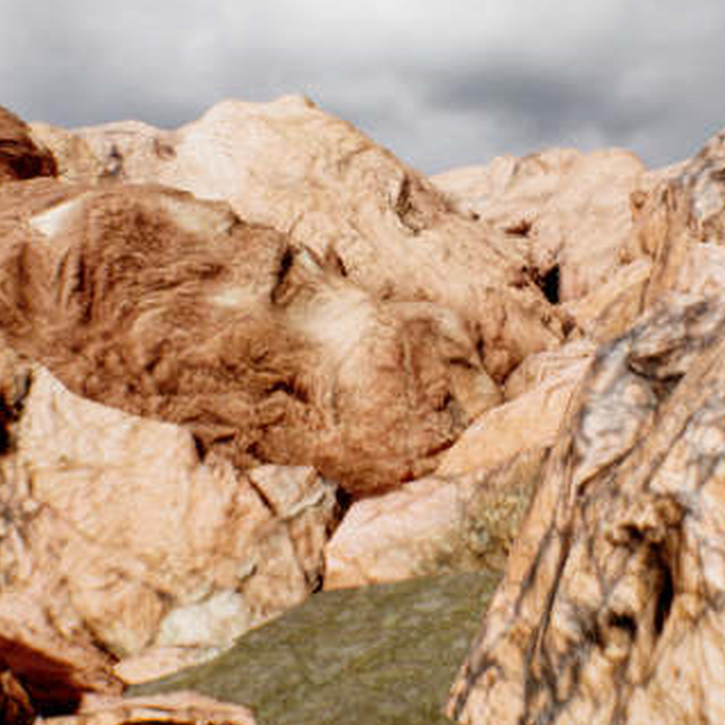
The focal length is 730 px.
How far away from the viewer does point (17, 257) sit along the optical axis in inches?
1016

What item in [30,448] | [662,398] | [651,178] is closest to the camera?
[662,398]

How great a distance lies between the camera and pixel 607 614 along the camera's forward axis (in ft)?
37.3

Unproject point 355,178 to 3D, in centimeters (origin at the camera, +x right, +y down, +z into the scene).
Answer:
(-24, -896, 3443)

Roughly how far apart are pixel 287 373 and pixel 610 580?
1662 cm

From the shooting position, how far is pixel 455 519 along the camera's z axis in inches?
904

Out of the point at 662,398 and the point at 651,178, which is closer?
the point at 662,398

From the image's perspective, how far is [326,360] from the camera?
89.0 feet

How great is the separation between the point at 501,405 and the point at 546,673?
15.8m

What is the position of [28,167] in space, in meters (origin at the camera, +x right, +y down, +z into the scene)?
(-20.45, -12.51, 47.36)

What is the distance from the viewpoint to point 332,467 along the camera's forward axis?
88.2ft

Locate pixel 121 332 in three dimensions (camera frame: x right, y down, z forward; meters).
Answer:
(-7.78, -1.21, 25.68)

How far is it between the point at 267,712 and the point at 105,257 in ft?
51.5

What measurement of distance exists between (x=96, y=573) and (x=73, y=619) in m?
1.27

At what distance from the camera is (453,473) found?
27360 mm

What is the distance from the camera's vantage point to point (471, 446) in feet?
89.2

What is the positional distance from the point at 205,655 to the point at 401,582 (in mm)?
5772

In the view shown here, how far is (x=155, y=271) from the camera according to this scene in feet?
86.9

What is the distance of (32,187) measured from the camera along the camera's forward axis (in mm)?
35469

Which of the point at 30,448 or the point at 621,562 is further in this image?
the point at 30,448

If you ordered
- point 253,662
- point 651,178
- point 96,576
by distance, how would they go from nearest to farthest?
1. point 253,662
2. point 96,576
3. point 651,178

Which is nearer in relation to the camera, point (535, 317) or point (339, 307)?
point (339, 307)

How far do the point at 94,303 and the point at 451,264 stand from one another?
15776mm
